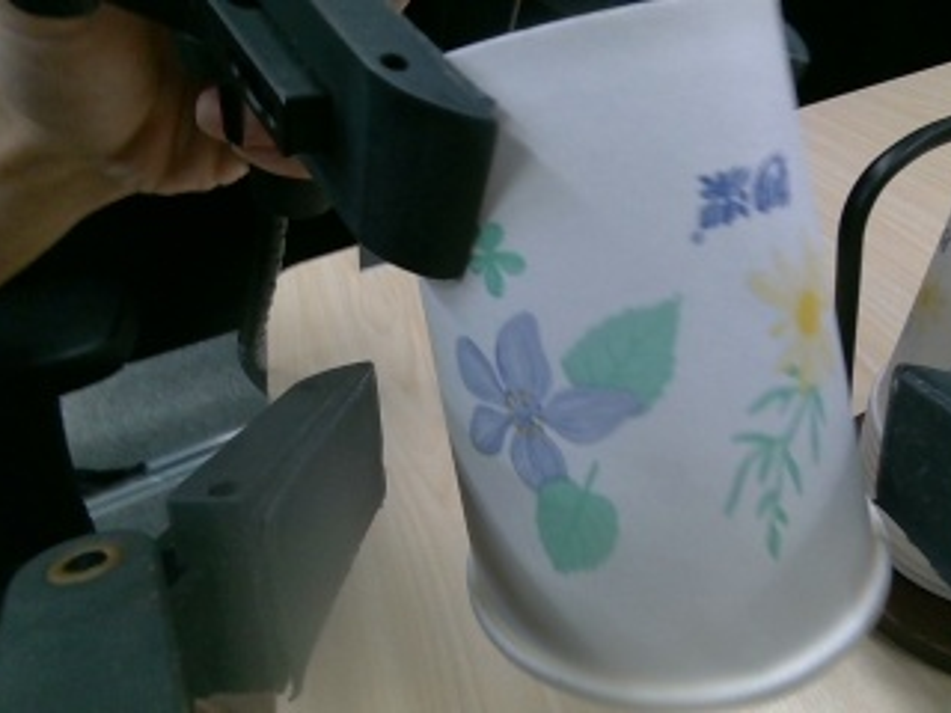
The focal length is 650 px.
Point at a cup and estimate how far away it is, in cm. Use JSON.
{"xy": [682, 557], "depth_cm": 6.8}
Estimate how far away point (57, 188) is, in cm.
19.1
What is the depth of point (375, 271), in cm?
41.0
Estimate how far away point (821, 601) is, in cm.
7.2
